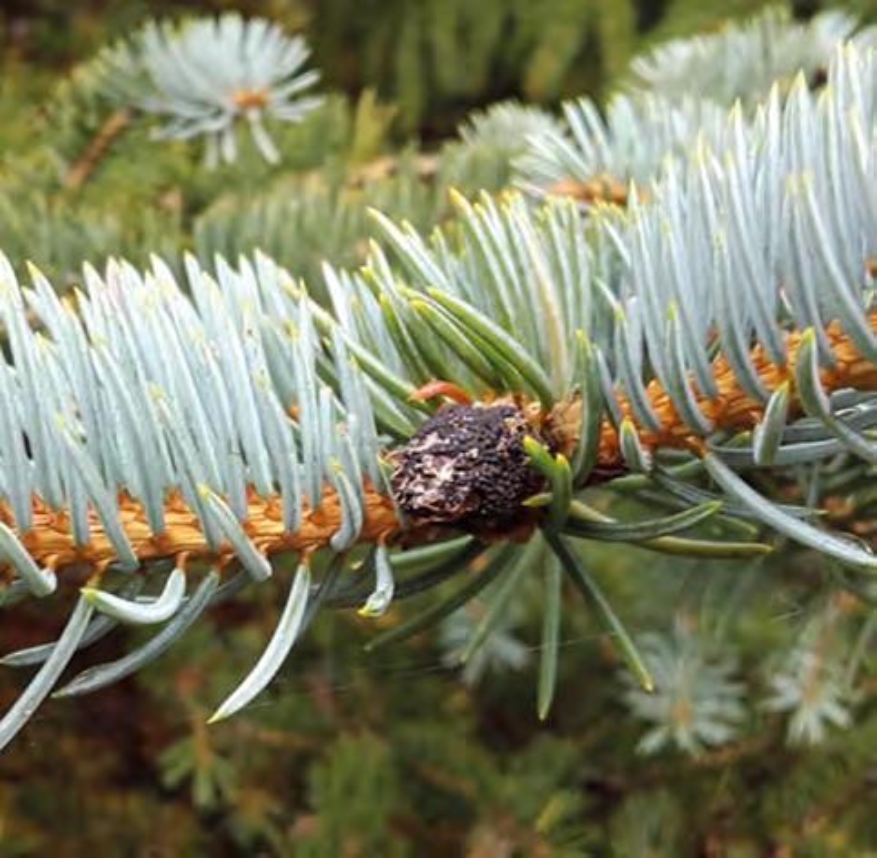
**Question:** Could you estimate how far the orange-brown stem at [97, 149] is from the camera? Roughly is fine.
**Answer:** 47 centimetres

